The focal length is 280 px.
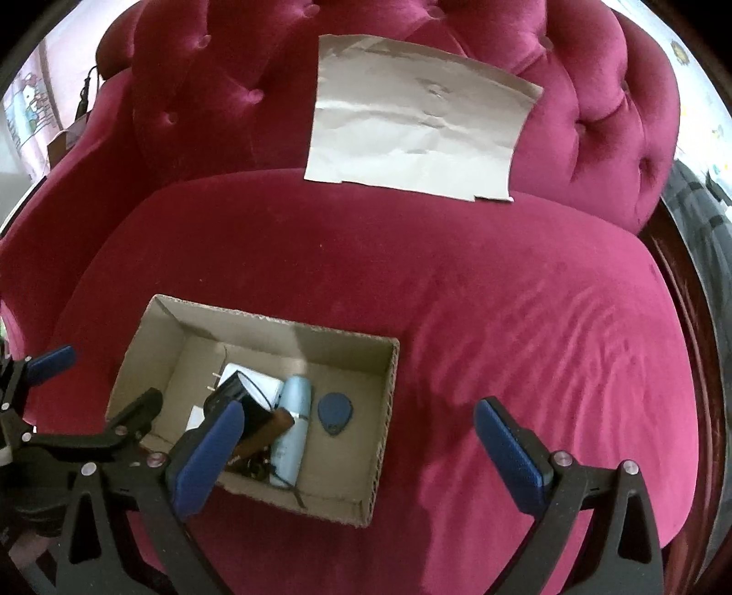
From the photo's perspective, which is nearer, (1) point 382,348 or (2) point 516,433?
(2) point 516,433

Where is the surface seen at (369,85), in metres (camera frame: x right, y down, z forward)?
(0.012, -0.320, 0.294)

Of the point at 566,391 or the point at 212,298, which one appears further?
the point at 212,298

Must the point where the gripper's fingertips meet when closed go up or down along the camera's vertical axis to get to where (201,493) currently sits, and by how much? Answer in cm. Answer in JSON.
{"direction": "down", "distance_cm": 2.2}

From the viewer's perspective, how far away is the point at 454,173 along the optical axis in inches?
14.33

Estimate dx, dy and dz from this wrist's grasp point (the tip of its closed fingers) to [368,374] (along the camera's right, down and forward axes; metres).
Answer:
(0.005, 0.013, 0.110)

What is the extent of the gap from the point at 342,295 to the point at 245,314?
0.367ft

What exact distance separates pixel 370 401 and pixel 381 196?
26.9 cm

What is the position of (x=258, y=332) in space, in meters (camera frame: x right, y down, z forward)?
(-0.081, 0.013, 0.213)

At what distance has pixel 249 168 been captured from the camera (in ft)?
1.39

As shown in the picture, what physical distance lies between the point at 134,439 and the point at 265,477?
107 millimetres

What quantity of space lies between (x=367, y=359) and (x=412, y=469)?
9.9 cm

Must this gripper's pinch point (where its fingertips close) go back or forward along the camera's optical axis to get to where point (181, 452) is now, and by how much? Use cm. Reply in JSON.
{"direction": "back", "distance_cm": 6.0}

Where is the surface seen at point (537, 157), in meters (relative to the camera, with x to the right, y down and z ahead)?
(0.288, -0.259, 0.339)

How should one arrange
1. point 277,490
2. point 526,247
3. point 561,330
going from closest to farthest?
point 277,490
point 561,330
point 526,247

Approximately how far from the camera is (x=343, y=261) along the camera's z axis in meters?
0.30

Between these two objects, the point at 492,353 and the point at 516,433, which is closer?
the point at 516,433

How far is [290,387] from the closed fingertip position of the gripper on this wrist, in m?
0.10

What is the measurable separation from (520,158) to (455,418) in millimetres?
404

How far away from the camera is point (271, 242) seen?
320 mm

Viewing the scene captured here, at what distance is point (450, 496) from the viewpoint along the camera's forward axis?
0.19m

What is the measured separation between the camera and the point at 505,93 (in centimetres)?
26.1

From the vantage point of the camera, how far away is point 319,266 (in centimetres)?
30.0

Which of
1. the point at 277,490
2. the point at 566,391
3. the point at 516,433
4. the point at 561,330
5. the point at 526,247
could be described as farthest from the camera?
the point at 526,247

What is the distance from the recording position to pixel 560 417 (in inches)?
8.43

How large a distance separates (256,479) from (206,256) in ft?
0.89

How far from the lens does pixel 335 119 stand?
0.34 meters
